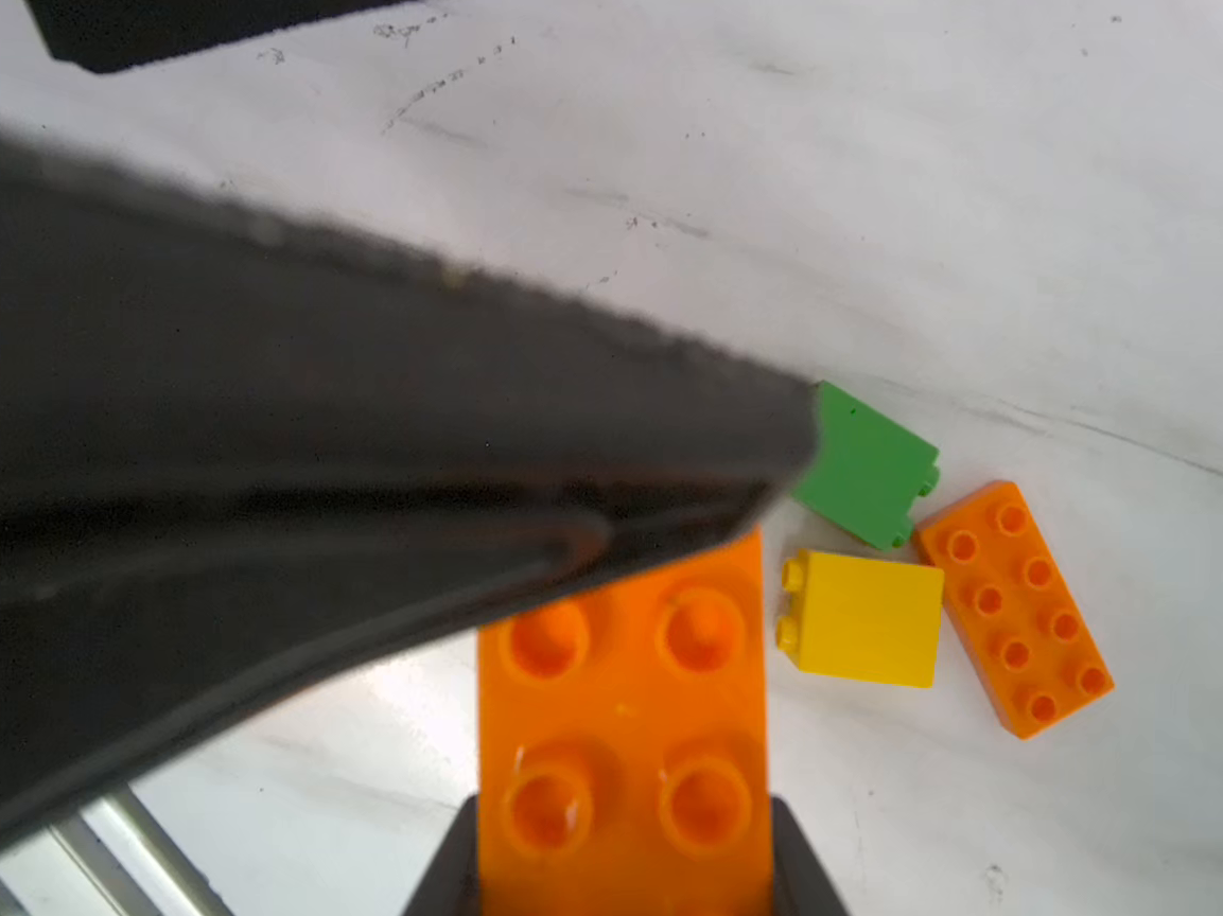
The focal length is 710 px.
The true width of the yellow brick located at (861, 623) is 0.042 m.
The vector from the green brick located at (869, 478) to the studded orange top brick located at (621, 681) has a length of 0.142 m.
